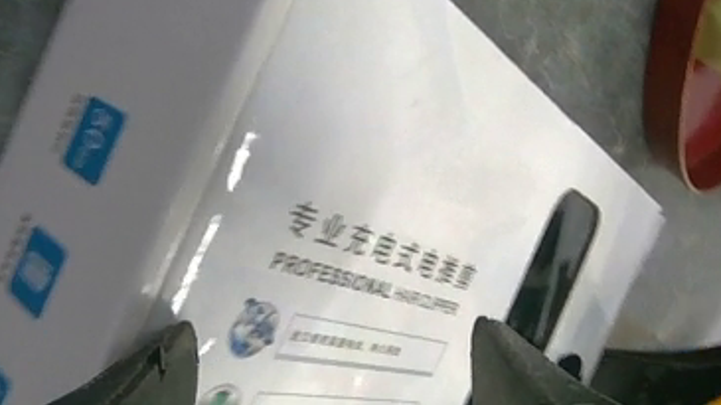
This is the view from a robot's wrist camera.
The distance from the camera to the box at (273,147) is 14.6 cm.
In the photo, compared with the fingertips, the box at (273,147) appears higher.
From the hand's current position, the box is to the left.
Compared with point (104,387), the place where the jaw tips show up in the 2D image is higher.
